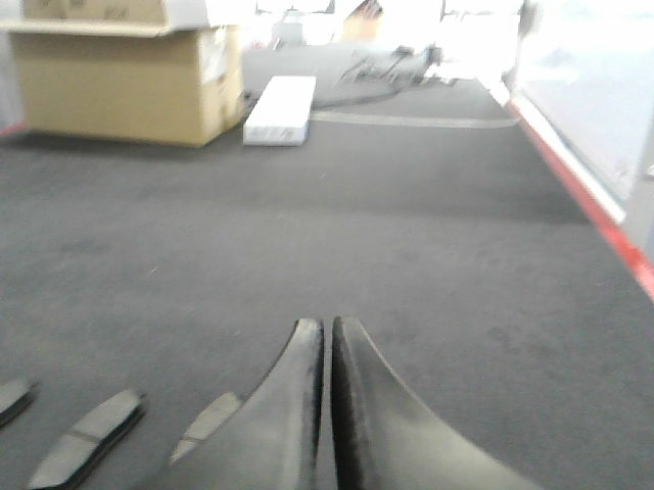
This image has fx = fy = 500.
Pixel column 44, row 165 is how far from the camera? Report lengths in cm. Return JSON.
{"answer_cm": 102.4}
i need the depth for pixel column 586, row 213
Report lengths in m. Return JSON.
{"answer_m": 0.823}
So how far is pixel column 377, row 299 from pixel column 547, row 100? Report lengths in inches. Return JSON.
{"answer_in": 40.7}
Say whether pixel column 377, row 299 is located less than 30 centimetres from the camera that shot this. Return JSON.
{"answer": false}
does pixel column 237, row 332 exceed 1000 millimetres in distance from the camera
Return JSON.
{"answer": false}
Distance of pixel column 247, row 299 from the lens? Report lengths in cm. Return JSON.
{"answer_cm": 59.1}
